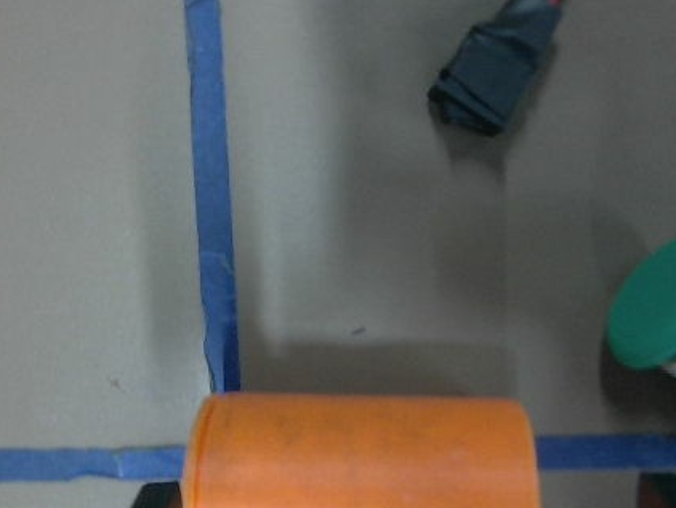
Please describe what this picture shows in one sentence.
The picture shows a grey surface marked with strips of tape, with a large orange rounded object at the bottom, a dark wrapped-looking object near the top, and a partly visible green rounded object at the right edge.

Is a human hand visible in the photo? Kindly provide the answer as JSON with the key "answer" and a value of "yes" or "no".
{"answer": "no"}

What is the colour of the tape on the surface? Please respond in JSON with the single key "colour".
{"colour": "blue"}

The point at (449, 242) — depth? Roughly is fine.
Depth: 8 inches.

